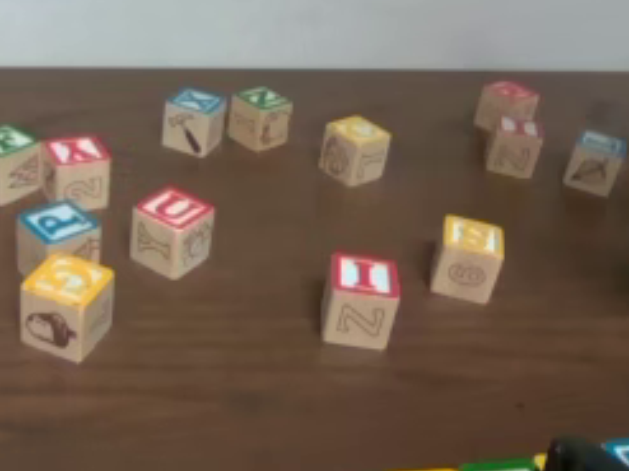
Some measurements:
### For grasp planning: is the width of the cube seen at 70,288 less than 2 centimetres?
no

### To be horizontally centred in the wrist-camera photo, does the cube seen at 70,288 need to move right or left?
right

